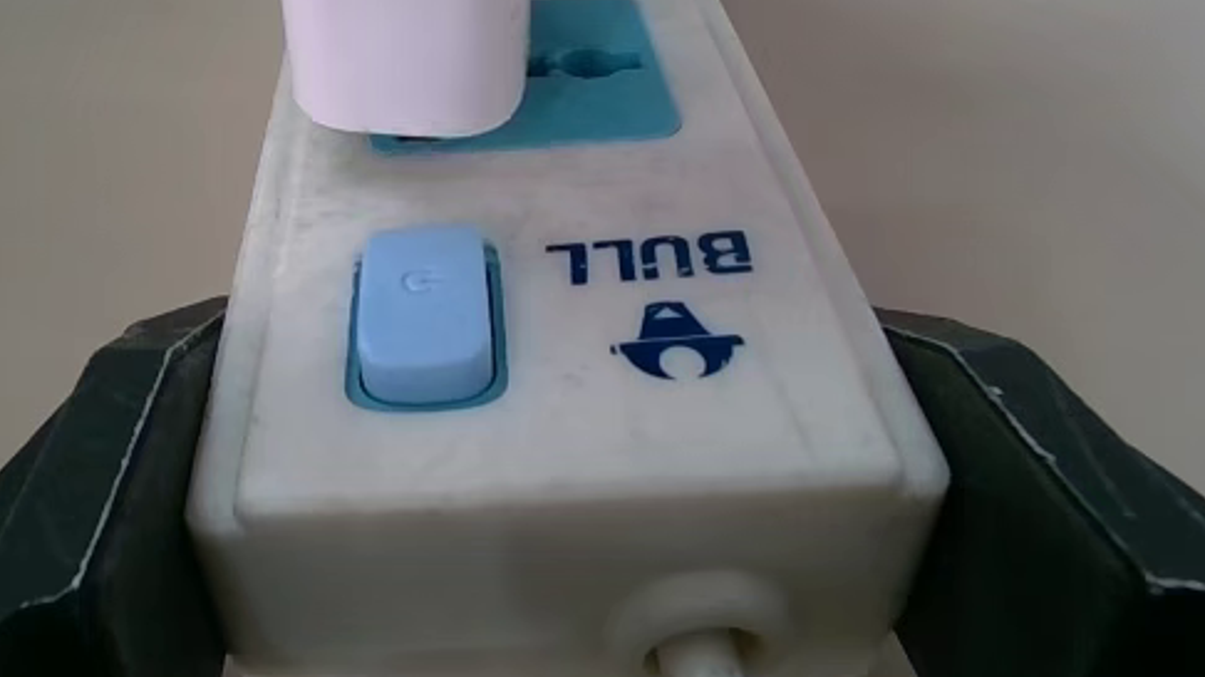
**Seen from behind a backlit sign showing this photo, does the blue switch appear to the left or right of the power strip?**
right

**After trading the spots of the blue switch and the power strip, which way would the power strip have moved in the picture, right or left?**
left

